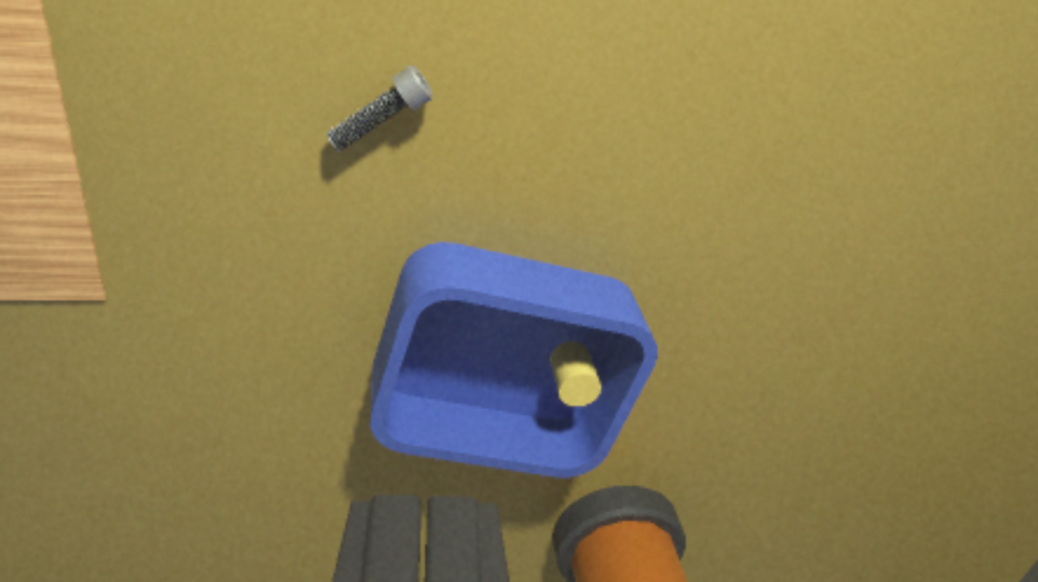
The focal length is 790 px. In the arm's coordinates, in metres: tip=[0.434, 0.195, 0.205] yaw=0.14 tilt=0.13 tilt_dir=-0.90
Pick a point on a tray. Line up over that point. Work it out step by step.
Tray: pixel (503, 362)
Where the gripper would land: (400, 7)
Offset right in the picture ≈ 0.062 m
Offset up in the picture ≈ -0.205 m
Picture right, in the arm's axes = (cos(yaw), sin(yaw)) = (cos(0.14), sin(0.14)) = (0.990, 0.140)
Picture up, in the arm's axes = (-sin(yaw), cos(yaw)) = (-0.140, 0.990)
Move = offset right · picture right + offset up · picture up = 0.062 · (0.990, 0.140) + (-0.205) · (-0.140, 0.990) = (0.090, -0.194) m
Goal = tip + move = (0.434, 0.195) + (0.090, -0.194) = (0.524, 0.001) m
Distance to move = √(0.090² + (-0.194)²) = 0.214 m
Lined up before moving (within 0.02 m)? 0.214 ≥ 0.02, so no
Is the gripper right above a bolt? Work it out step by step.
Bolt: pixel (383, 109)
Where the gripper would land: (400, 7)
Offset right in the picture ≈ -0.007 m
Offset up in the picture ≈ -0.043 m
Picture right, in the arm's axes = (cos(yaw), sin(yaw)) = (cos(0.14), sin(0.14)) = (0.990, 0.140)
Picture up, in the arm's axes = (-sin(yaw), cos(yaw)) = (-0.140, 0.990)
Move = offset right · picture right + offset up · picture up = -0.007 · (0.990, 0.140) + (-0.043) · (-0.140, 0.990) = (-0.001, -0.044) m
Goal = tip + move = (0.434, 0.195) + (-0.001, -0.044) = (0.433, 0.151) m
Distance to move = √((-0.001)² + (-0.044)²) = 0.044 m
Lined up (within 0.02 m)? 0.044 ≥ 0.02, so no
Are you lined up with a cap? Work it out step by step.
Cap: pixel (574, 374)
Where the gripper would land: (400, 7)
Offset right in the picture ≈ 0.097 m
Offset up in the picture ≈ -0.190 m
Picture right, in the arm's axes = (cos(yaw), sin(yaw)) = (cos(0.14), sin(0.14)) = (0.990, 0.140)
Picture up, in the arm's axes = (-sin(yaw), cos(yaw)) = (-0.140, 0.990)
Move = offset right · picture right + offset up · picture up = 0.097 · (0.990, 0.140) + (-0.190) · (-0.140, 0.990) = (0.123, -0.175) m
Goal = tip + move = (0.434, 0.195) + (0.123, -0.175) = (0.557, 0.020) m
Distance to move = √(0.123² + (-0.175)²) = 0.214 m
Lined up (within 0.02 m)? 0.214 ≥ 0.02, so no
